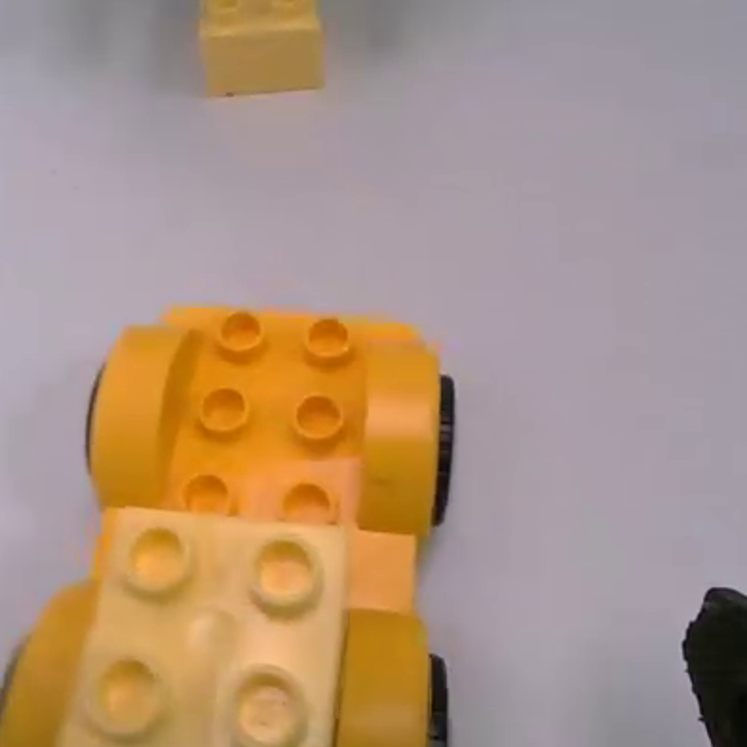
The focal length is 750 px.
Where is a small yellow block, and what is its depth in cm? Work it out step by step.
Pixel: (259, 21)
Edges: (198, 29), (317, 20)
Size in the image = √((317 − 198)² + (29 − 20)²) = 119 px
Real size ≈ 3.1 cm
Distance from the camera = focal length × real size ÷ size in the image = 750 × 3.1 ÷ 119 = 19.5 cm
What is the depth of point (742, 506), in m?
0.14
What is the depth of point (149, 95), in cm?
20.5
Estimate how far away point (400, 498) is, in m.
0.12
